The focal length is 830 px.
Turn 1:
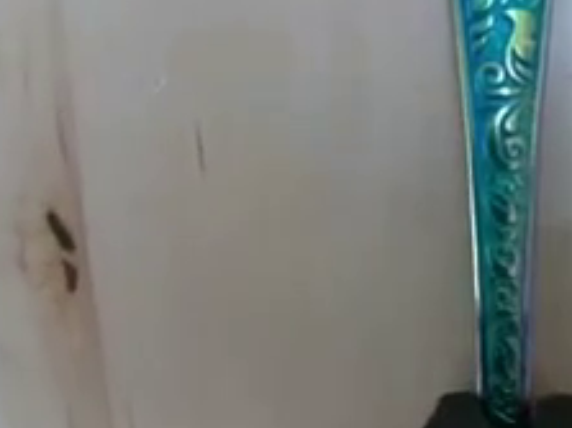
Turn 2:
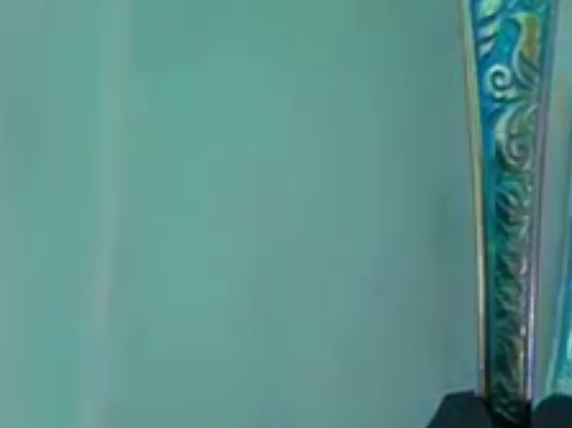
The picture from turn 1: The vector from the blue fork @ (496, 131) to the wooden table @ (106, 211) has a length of 4.7 cm.
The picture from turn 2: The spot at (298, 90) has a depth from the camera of 17.5 cm.
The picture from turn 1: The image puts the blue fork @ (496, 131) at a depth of 9.5 cm.
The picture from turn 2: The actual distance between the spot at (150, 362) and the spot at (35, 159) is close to 5.1 cm.
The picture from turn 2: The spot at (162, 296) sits 16.2 cm from the camera.
